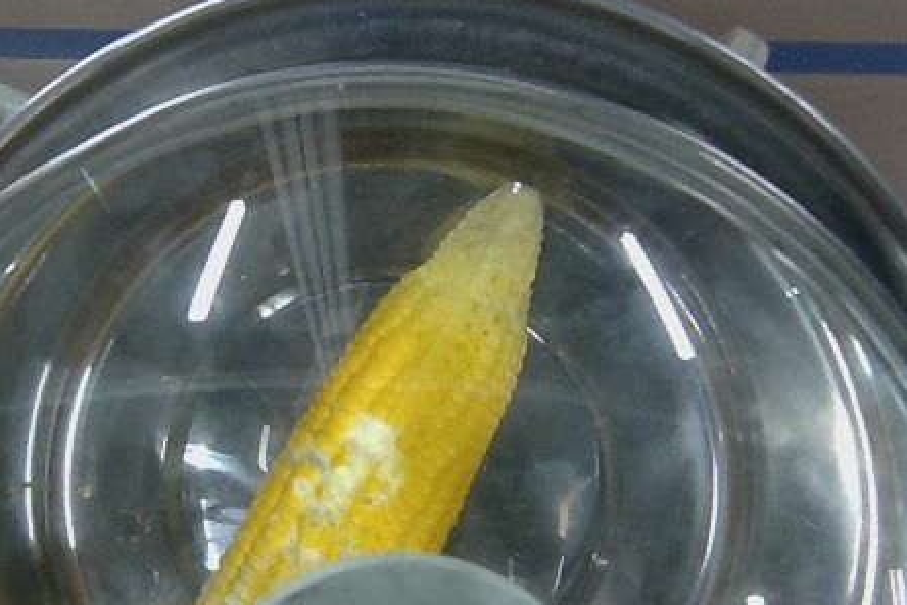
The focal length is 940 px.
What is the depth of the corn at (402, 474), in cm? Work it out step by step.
Physical span ≈ 4.6 cm
Opposite edges: (303, 418), (461, 508)
Span in the image = √((461 − 303)² + (508 − 418)²) = 182 px
Depth = focal length × physical span ÷ span in the image = 940 × 4.6 ÷ 182 = 23.8 cm
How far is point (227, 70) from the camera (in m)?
0.186
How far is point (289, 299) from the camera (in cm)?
26.1
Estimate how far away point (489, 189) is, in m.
0.236
